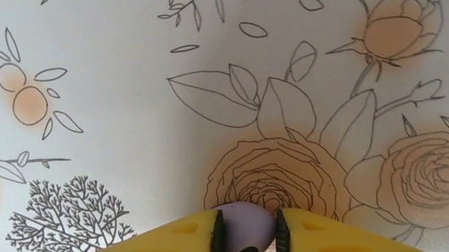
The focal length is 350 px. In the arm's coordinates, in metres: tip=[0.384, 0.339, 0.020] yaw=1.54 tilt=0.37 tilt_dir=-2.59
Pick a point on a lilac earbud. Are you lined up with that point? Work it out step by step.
Lilac earbud: at (244, 226)
Spot straight below the gripper: (250, 224)
Error right in the picture: about -0.001 m
Error up in the picture: about 0.000 m
Picture right, in the arm's axes = (cos(yaw), sin(yaw)) = (cos(1.54), sin(1.54)) = (0.031, 1.000)
Picture up, in the arm's axes = (-sin(yaw), cos(yaw)) = (-1.000, 0.031)
Move = error right * picture right + error up * picture up = -0.001 * (0.031, 1.000) + 0.000 * (-1.000, 0.031) = (0.000, -0.001) m
Target = tip + move = (0.384, 0.339) + (0.000, -0.001) = (0.384, 0.338) m
Distance to move = sqrt(0.000^2 + (-0.001)^2) = 0.001 m
Lined up (within 0.02 m)? 0.001 < 0.02, so yes
